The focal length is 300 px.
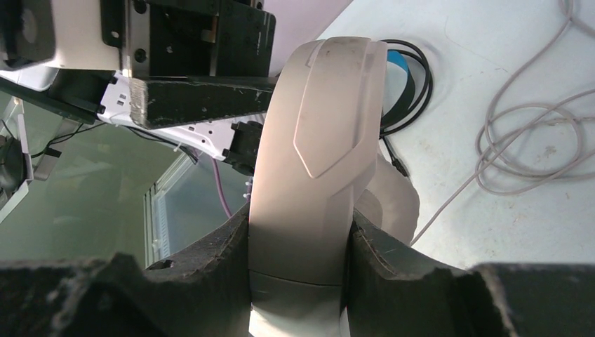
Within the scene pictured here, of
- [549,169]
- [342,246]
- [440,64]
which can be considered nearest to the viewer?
[342,246]

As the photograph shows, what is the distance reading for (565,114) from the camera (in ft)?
1.146

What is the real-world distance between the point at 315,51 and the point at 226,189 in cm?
63.7

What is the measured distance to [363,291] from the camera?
7.8 cm

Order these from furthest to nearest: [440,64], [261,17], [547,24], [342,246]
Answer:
[440,64] → [547,24] → [261,17] → [342,246]

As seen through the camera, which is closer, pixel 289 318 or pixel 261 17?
pixel 289 318

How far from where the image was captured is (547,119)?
363 mm

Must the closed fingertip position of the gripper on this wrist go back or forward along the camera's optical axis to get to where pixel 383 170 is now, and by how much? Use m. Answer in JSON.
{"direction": "forward", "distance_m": 0.084}

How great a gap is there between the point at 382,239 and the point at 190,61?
0.131 meters

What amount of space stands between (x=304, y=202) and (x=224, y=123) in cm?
41.8

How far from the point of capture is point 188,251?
85 millimetres

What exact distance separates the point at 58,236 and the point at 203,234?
1022 mm

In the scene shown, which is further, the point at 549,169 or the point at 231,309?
the point at 549,169

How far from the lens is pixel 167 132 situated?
1.569 feet

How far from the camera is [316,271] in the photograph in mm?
104

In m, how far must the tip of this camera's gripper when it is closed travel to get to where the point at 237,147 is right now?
0.371

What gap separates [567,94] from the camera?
35.8 cm

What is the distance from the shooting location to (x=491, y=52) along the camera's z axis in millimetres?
432

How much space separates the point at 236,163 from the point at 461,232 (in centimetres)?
35.3

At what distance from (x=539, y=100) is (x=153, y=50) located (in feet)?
1.438

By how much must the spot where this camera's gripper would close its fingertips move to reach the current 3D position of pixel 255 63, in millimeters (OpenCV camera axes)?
(-27, -83, 36)

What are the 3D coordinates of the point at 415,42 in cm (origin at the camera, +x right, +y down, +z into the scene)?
(20.1, -21.9, 52.1)

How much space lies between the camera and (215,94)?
0.468ft

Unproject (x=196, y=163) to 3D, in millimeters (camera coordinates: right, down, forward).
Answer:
(-295, -14, 863)

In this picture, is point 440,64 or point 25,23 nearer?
point 25,23

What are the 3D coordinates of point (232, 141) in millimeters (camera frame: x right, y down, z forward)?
(-111, -45, 498)

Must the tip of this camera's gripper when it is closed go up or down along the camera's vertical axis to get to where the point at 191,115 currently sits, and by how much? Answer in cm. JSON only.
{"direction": "up", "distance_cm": 4.3}
